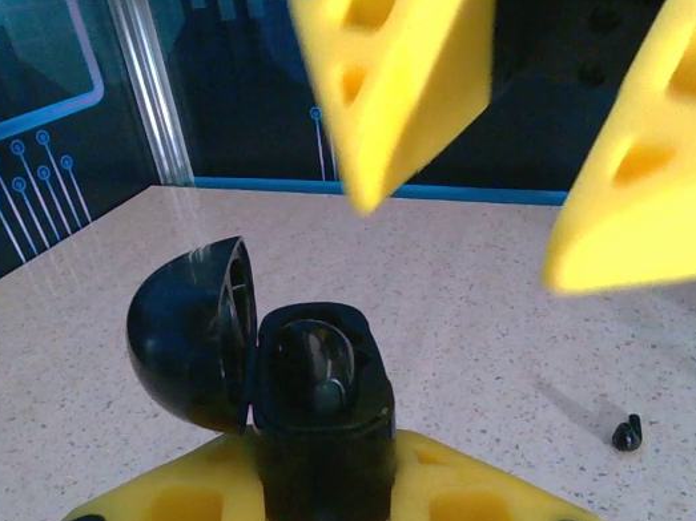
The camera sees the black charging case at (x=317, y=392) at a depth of 6.7 centimetres.
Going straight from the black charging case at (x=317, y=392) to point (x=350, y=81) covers 4.9 centimetres.
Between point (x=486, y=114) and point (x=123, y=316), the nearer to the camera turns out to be point (x=123, y=316).
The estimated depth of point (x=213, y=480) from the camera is 6.7 centimetres.
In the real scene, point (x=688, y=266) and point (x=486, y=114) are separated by 58.9 centimetres, point to point.
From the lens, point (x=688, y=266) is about 7.2 centimetres away.
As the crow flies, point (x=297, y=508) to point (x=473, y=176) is 63.8 centimetres.
